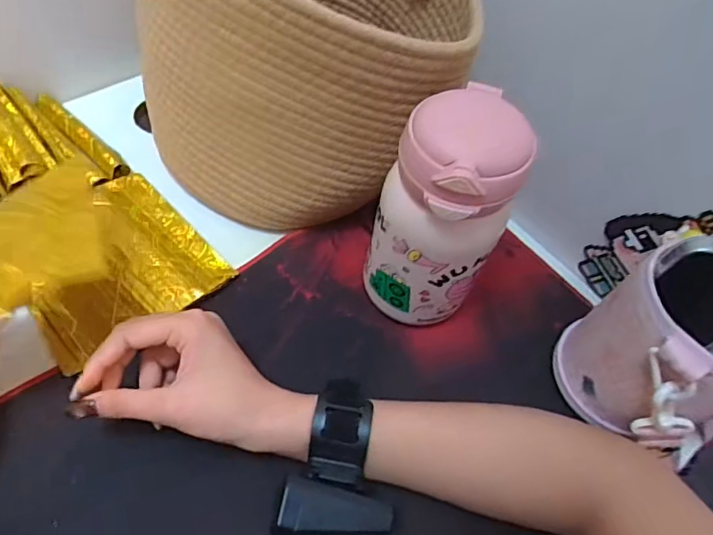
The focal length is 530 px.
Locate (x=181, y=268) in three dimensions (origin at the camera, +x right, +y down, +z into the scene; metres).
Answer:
(-0.142, 0.000, 0.420)

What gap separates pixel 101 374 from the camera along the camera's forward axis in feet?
1.02

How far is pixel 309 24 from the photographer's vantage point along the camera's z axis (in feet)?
1.04

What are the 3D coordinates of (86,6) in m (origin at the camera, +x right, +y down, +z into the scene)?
(-0.321, -0.312, 0.613)

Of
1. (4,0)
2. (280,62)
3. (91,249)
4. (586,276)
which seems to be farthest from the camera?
(4,0)

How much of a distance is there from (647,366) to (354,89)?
0.804ft

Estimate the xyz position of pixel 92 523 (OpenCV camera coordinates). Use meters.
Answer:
(-0.167, 0.162, 0.324)

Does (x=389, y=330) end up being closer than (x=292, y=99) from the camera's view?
No

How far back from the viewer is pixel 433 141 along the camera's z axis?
0.30 metres

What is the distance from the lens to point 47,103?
19.88 inches

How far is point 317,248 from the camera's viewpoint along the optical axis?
1.486 ft

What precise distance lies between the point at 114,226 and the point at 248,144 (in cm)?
13.4

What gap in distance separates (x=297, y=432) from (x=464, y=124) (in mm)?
205

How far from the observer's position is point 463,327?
1.412ft

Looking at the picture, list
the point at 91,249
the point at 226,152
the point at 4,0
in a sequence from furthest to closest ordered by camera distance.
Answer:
the point at 4,0 > the point at 226,152 > the point at 91,249

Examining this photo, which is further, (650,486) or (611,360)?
(611,360)

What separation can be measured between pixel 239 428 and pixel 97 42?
1.730ft

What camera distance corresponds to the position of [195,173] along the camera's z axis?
45.3cm

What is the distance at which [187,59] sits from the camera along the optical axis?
0.39 metres

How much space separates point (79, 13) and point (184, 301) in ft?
1.44

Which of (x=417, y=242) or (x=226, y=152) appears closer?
(x=417, y=242)

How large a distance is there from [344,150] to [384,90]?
5.9 centimetres

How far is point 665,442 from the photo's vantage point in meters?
0.36
